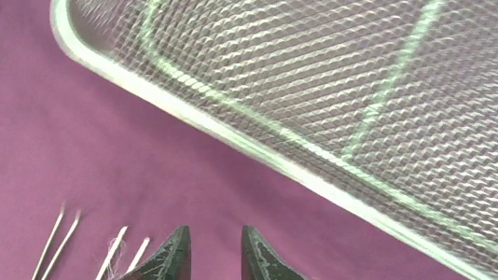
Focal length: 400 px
Query: remaining fingertip advance to the cloth near (7, 137)? Round it.
Result: 4 inches
Query: How far do I need to slide sideways to line up with the cloth near (7, 137)? Round it.
Result: left: 6 inches
